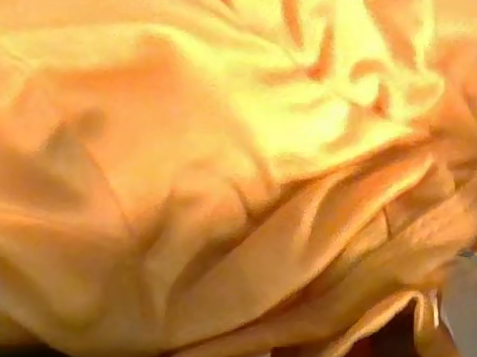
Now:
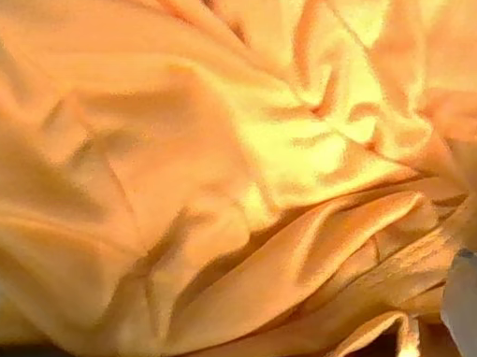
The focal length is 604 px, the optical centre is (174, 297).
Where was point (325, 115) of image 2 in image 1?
[323, 76]
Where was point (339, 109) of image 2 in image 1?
[338, 69]
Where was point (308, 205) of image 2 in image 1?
[309, 177]
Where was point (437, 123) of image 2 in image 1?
[452, 76]
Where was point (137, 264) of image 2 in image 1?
[126, 253]
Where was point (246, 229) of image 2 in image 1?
[242, 208]
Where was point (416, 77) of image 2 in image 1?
[424, 25]
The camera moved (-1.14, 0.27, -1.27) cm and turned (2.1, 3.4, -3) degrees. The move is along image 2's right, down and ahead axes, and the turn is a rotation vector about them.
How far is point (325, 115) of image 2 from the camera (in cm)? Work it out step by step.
Match in image 1: (323, 76)
Lens distortion: small
Corrected for the turn = (323, 76) rotated by (-2.1, -3.4, 3) degrees = (294, 110)
Disparity in x = 294 - 325 = -31 px
Pixels from centre = 294 - 174 = 120 px
Depth = (focal length × move right - pixels from centre × move ahead) / disparity = (604 × (-1.14) - 120 × (-1.27)) / (-31) = (-688.56 - (-152.4)) / (-31) = -536.16 / (-31) = 17.3 cm
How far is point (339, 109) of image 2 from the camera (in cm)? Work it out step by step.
Match in image 1: (338, 69)
Lens distortion: small
Corrected for the turn = (338, 69) rotated by (-2.1, -3.4, 3) degrees = (309, 105)
Disparity in x = 309 - 339 = -30 px
Pixels from centre = 309 - 174 = 135 px
Depth = (focal length × move right - pixels from centre × move ahead) / disparity = (604 × (-1.14) - 135 × (-1.27)) / (-30) = (-688.56 - (-171.45)) / (-30) = -517.11 / (-30) = 17.2 cm
